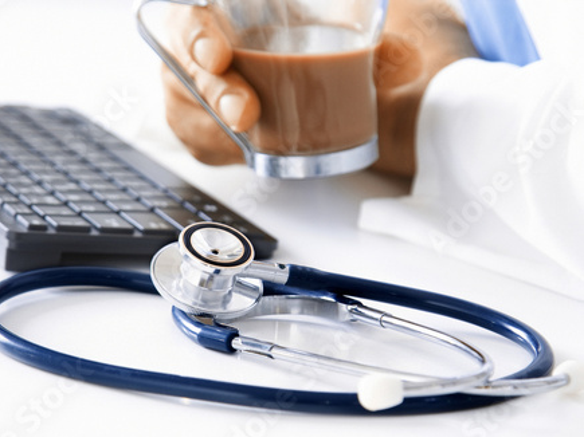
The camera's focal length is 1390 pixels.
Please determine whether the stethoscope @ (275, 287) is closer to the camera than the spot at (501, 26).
yes
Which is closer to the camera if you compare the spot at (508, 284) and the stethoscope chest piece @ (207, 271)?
the stethoscope chest piece @ (207, 271)
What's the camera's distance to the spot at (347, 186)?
about 81.9 cm
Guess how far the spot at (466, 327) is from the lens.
about 61.7 cm
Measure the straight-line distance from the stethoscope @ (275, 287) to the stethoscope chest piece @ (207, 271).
about 4.4 cm
